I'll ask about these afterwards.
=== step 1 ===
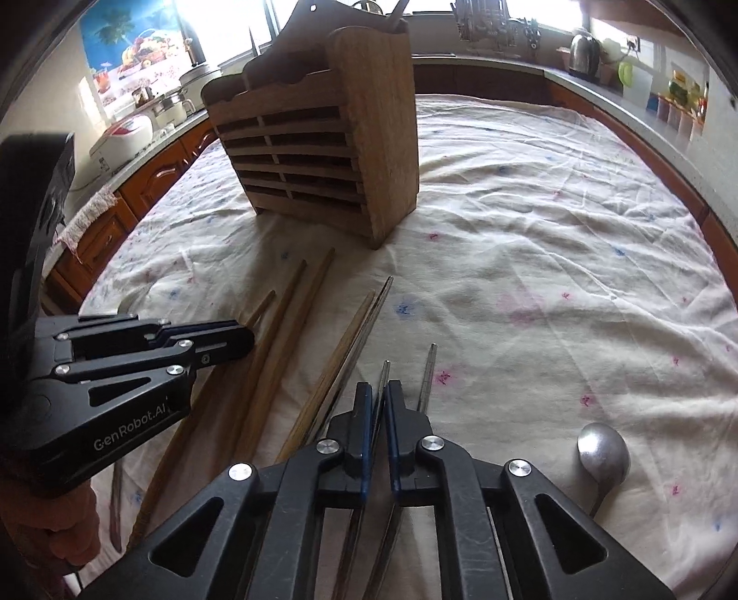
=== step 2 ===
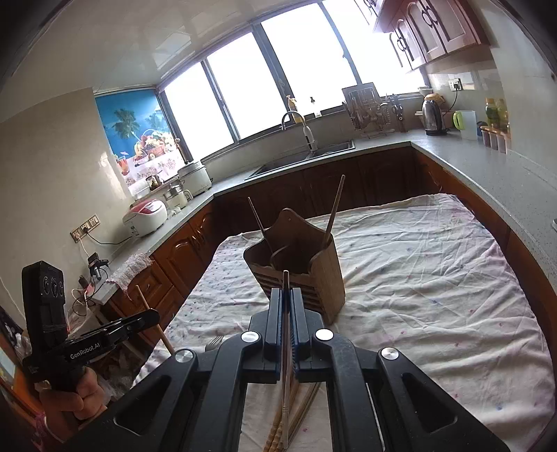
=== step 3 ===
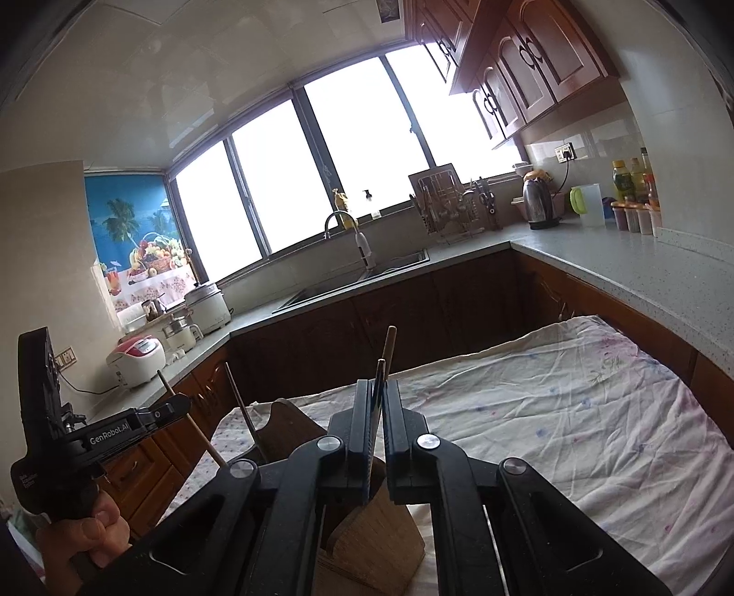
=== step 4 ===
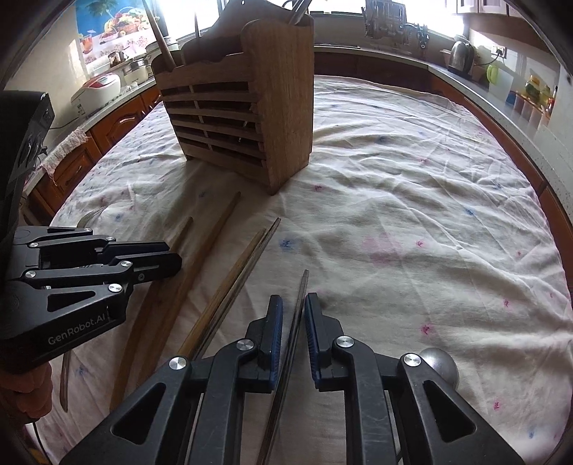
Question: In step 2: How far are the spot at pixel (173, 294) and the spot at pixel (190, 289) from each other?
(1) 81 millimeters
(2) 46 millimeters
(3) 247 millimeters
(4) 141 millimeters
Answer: 4

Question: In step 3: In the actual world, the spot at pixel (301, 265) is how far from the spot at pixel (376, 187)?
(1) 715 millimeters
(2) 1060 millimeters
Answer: 1

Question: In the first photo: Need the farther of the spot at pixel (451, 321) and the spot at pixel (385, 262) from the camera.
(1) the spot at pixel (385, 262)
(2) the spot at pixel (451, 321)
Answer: 1

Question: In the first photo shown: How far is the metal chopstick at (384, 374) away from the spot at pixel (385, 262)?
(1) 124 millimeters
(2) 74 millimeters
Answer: 2

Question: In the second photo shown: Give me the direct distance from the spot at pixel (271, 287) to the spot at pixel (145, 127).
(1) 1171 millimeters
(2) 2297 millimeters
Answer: 2

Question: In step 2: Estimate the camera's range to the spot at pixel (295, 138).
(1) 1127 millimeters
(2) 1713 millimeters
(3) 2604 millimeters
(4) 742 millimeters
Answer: 2

